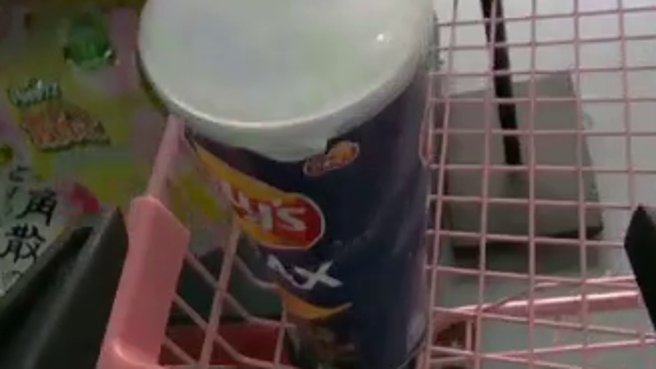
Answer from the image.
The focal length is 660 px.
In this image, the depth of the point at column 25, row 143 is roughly 0.482 m.
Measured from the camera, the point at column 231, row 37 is 0.169 m away.
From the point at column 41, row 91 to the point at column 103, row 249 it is 0.363 m.
